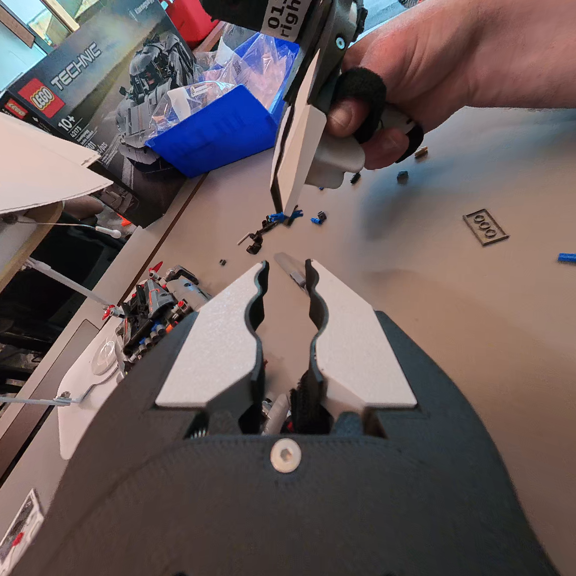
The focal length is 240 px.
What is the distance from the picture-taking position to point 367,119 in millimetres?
164

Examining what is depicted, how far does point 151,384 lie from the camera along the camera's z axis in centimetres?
6.7

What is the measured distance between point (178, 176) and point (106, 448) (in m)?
0.62

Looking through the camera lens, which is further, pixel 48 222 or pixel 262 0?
pixel 48 222

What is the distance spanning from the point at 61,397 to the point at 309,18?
501 millimetres

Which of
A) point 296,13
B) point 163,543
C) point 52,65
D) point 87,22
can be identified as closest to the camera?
point 163,543

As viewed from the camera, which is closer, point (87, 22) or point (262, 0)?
point (262, 0)

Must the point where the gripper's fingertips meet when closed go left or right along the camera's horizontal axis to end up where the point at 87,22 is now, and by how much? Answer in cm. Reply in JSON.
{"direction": "left", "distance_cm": 34.2}

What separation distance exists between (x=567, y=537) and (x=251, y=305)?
17.1cm

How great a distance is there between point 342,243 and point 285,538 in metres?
0.23

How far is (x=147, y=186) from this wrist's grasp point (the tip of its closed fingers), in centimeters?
50.0

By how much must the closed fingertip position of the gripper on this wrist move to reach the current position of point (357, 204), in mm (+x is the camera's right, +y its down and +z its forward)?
(75, -75, 111)

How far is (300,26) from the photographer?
19.1 cm

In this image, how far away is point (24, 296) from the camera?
0.92 metres

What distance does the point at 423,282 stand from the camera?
0.19 meters

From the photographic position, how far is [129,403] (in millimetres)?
62

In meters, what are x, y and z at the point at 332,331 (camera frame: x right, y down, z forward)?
(0.016, 0.015, 0.084)

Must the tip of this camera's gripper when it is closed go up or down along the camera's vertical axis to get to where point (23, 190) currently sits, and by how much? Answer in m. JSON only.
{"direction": "up", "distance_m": 0.091}

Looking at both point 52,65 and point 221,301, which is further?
point 52,65

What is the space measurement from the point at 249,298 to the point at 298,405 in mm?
122

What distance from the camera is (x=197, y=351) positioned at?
0.253ft

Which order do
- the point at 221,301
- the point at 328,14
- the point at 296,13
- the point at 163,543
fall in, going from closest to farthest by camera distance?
the point at 163,543, the point at 221,301, the point at 328,14, the point at 296,13

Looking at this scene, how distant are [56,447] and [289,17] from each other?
543mm

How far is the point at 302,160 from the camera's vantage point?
151 millimetres

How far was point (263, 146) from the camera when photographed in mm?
427

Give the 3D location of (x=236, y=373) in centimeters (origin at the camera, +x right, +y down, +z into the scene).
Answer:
(-1.5, 2.5, 7.0)

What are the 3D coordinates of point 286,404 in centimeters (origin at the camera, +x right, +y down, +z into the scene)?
(-0.1, 7.9, 16.4)
